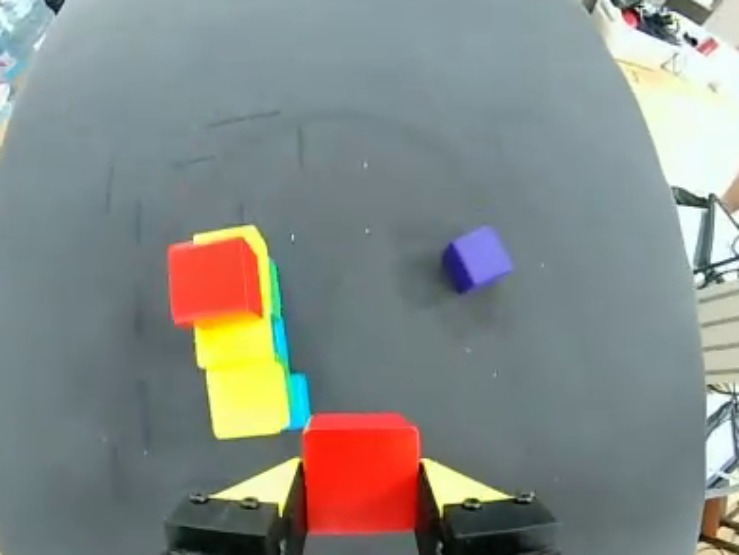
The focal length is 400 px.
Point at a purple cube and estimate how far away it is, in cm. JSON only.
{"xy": [478, 262], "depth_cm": 23.4}
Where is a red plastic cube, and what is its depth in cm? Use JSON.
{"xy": [216, 275], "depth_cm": 14.1}
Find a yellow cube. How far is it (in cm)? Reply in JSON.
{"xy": [251, 404], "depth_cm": 16.1}
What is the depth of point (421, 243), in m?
0.27
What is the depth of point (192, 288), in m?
0.14
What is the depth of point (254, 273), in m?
0.15
